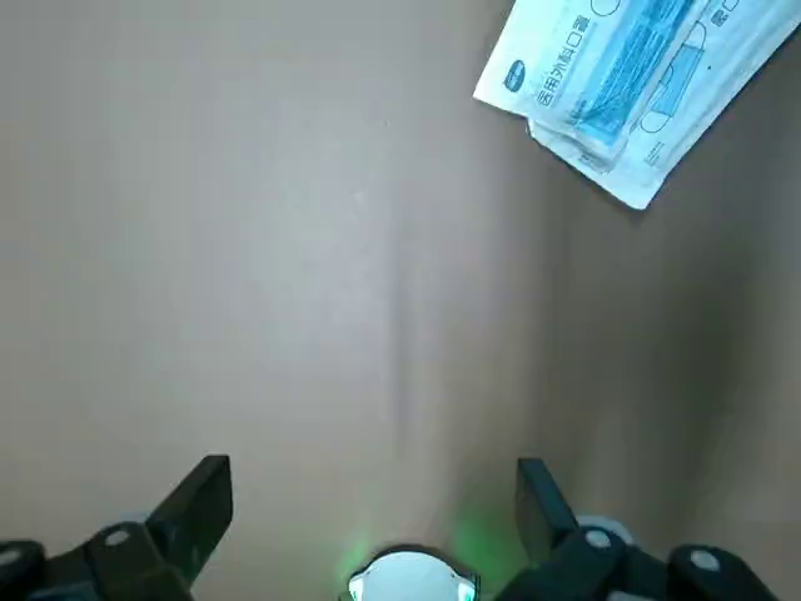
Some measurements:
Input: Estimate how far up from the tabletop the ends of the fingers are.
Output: about 38.5 cm
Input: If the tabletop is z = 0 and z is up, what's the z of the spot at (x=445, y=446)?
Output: about 0.0 cm
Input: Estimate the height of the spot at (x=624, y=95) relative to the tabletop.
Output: about 1.5 cm
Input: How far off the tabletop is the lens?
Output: about 50.8 cm
